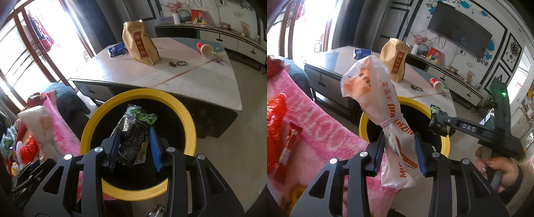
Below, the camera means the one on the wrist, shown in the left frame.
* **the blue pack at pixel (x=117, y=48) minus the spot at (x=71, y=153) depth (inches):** 23.4
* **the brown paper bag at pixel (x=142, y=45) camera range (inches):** 17.3
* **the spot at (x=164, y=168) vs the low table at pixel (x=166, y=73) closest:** spot at (x=164, y=168)
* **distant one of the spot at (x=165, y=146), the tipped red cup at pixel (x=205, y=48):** tipped red cup at pixel (x=205, y=48)
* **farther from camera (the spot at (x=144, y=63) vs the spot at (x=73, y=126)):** spot at (x=73, y=126)
